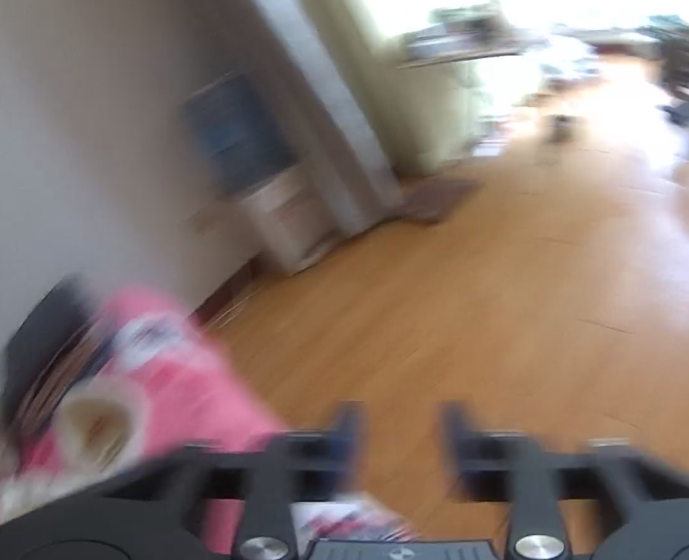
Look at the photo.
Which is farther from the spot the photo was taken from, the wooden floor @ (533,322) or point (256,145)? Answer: point (256,145)
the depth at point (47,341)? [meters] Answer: 0.8
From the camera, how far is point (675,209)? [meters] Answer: 1.1
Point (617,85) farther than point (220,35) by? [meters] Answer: 0.4
